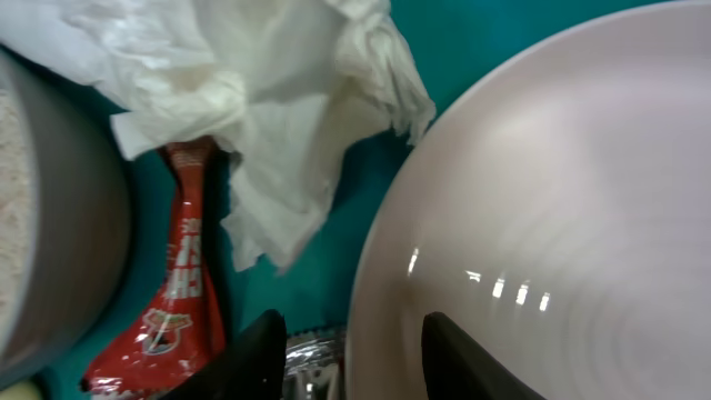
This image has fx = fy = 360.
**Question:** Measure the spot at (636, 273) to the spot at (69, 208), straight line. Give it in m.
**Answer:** Looks like 0.157 metres.

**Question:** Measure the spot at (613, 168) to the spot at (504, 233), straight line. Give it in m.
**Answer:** Looks like 0.039 metres.

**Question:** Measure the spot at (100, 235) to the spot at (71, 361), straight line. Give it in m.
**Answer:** Looks like 0.055 metres.

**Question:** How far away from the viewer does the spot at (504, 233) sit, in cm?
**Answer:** Looks like 11.1 centimetres.

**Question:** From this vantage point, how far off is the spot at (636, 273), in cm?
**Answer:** I'd estimate 10.6 centimetres.

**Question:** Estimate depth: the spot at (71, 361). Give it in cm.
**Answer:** Close to 12.3 centimetres.

